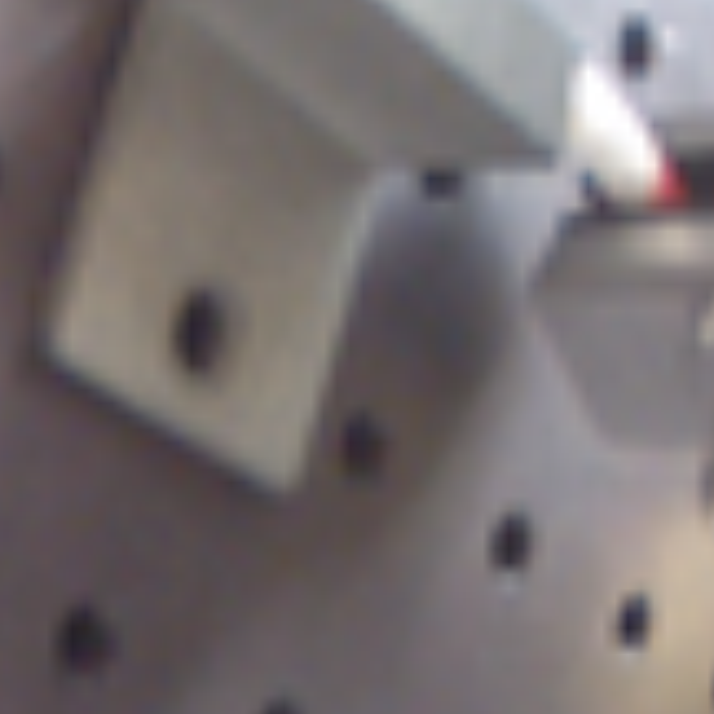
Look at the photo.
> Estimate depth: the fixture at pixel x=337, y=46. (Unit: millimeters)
121 millimeters
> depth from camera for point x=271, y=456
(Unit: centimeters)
13.6 centimeters
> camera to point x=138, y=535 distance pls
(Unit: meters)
0.132 meters
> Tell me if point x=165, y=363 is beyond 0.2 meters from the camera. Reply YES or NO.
NO
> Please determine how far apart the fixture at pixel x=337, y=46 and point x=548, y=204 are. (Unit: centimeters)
5.0 centimeters
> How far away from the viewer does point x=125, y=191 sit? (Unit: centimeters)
12.5 centimeters
